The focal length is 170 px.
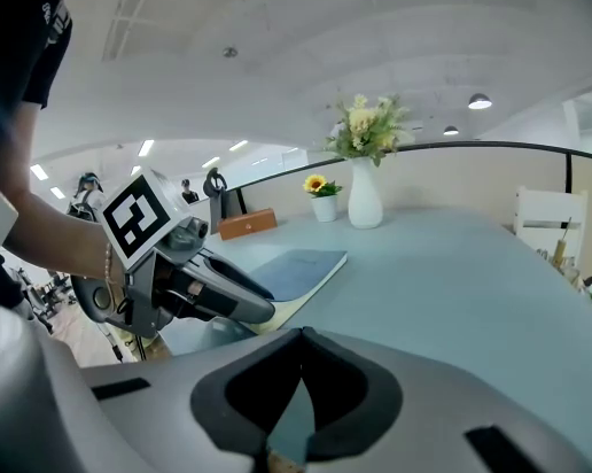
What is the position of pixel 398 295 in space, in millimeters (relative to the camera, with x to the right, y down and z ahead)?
(128, 73, 190)

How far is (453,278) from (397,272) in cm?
8.3

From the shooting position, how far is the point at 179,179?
4.616m

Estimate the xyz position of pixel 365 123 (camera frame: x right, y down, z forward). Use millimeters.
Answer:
(159, -266, 349)

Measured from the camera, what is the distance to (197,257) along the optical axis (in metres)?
0.170

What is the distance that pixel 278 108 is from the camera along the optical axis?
3.505m

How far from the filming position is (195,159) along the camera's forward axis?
14.864 ft

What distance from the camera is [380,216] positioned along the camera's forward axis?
0.460 meters

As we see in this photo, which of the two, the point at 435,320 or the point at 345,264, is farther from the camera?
the point at 345,264

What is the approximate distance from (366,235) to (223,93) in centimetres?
363.1

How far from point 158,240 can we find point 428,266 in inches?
13.34

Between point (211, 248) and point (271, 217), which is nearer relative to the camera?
point (211, 248)

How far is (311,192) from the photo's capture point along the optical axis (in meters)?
0.657

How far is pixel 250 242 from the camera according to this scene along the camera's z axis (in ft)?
1.902

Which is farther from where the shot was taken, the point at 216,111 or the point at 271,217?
the point at 216,111

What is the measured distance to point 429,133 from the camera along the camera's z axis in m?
4.088

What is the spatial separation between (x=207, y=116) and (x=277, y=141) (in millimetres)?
1741
